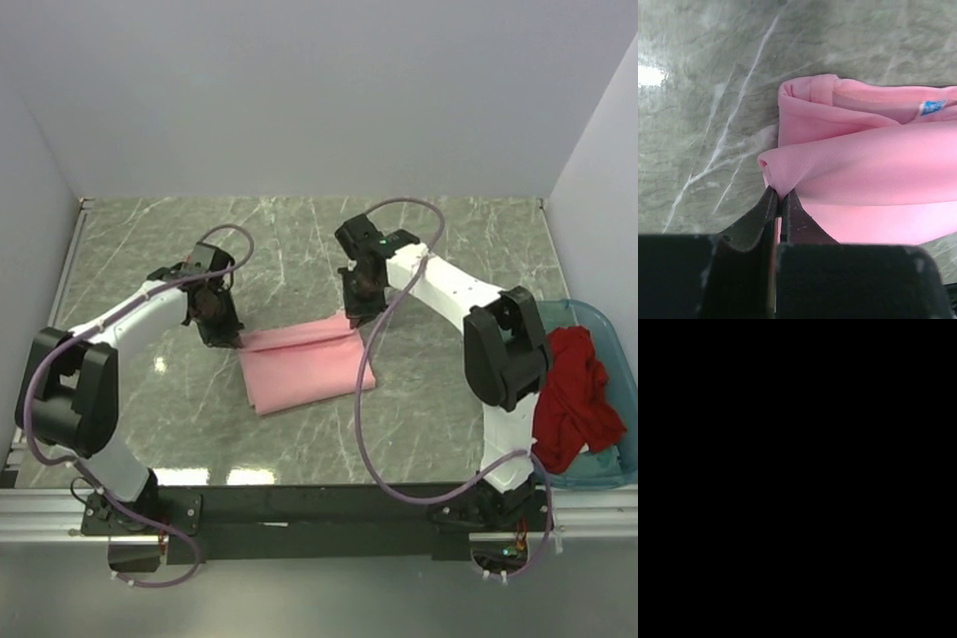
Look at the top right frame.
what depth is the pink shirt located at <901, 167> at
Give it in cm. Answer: 15.9 cm
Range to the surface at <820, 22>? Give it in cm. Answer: 15.2 cm
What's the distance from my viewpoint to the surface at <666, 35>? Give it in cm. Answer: 13.4 cm
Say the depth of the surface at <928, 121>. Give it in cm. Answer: 21.1 cm
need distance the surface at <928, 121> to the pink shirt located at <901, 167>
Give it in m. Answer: 0.076 m
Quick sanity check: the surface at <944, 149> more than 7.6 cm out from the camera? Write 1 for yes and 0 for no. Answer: 1
